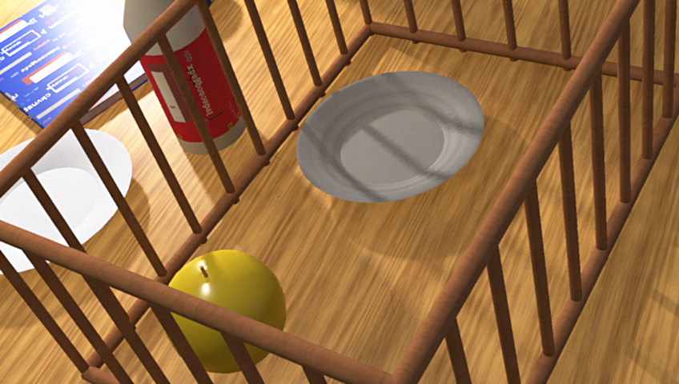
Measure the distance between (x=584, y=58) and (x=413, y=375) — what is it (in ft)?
0.71

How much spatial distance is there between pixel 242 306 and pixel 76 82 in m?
0.42

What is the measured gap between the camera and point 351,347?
24.67 inches

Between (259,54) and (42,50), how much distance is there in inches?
9.79

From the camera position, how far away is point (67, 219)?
2.560ft

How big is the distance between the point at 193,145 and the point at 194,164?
0.02m

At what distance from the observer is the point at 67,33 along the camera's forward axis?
980 millimetres

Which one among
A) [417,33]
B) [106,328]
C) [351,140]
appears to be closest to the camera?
[106,328]

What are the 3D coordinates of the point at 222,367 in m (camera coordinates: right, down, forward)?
(-0.076, 0.115, 0.599)

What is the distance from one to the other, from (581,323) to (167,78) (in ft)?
1.24

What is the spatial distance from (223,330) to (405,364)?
0.305 ft

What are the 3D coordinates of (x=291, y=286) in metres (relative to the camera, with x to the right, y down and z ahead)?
(-0.036, 0.070, 0.677)

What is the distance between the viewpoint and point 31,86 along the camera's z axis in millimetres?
924

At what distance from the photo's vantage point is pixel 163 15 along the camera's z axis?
2.074ft

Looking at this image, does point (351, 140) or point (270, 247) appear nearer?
point (270, 247)

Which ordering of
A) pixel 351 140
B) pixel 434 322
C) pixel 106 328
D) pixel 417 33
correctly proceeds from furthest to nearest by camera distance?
pixel 417 33, pixel 351 140, pixel 106 328, pixel 434 322

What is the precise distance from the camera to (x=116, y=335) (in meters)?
0.67

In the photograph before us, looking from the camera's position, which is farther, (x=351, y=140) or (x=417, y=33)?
(x=417, y=33)

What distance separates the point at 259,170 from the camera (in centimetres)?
76.2

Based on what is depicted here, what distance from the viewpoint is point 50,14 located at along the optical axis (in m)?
1.02

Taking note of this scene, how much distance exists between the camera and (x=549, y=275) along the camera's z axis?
63.0cm

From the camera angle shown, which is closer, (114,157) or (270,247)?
(270,247)

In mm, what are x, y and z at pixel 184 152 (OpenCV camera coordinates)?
(-138, -35, 813)
